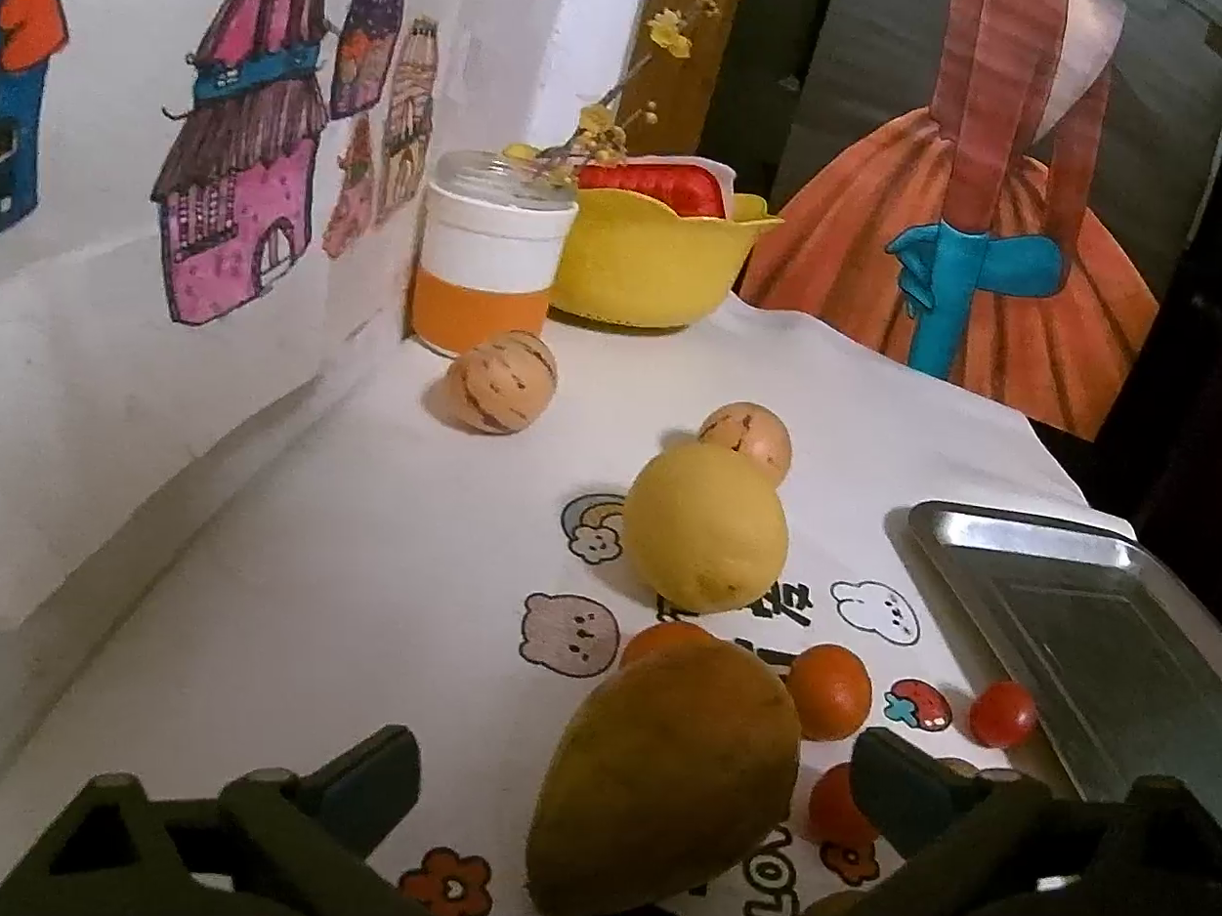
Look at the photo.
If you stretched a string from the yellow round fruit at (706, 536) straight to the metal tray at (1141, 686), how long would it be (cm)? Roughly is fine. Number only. 24
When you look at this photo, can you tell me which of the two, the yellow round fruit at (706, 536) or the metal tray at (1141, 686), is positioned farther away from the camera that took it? metal tray
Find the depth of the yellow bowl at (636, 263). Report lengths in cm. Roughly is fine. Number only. 42
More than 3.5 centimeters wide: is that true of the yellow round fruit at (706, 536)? Yes.
